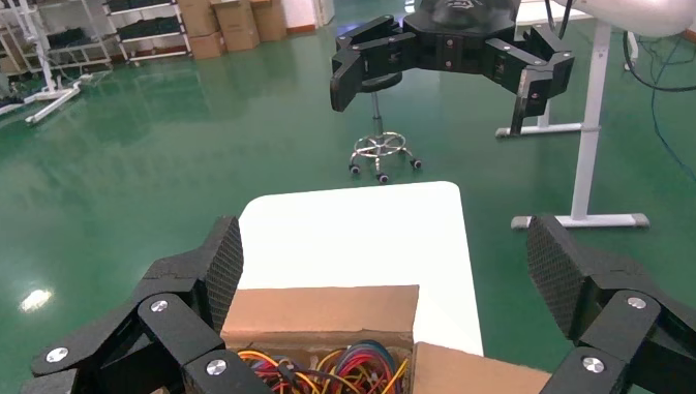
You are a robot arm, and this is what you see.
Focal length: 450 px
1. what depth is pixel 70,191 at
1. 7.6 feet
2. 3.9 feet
1. 7.6 feet
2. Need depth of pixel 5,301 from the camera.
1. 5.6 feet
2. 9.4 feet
1. 5.6 feet
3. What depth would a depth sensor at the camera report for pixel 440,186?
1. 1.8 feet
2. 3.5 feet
2. 3.5 feet
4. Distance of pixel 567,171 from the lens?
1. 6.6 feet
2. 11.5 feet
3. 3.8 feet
1. 6.6 feet
